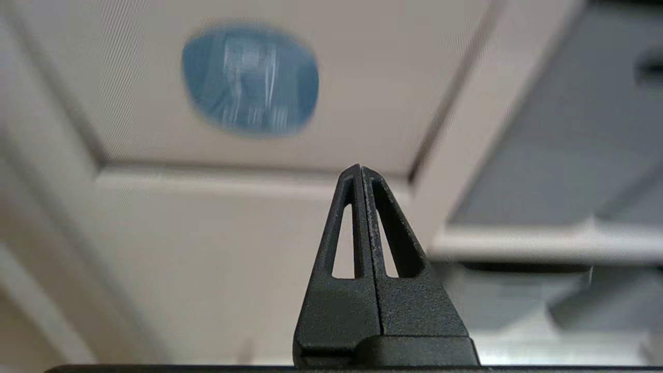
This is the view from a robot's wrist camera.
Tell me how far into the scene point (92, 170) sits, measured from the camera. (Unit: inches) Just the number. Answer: 11.4
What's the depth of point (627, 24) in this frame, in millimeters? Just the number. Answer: 244
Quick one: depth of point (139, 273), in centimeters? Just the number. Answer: 40.4
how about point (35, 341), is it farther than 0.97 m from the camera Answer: No.
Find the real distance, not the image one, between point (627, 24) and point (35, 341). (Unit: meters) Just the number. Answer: 0.656
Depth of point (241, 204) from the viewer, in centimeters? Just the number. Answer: 32.6
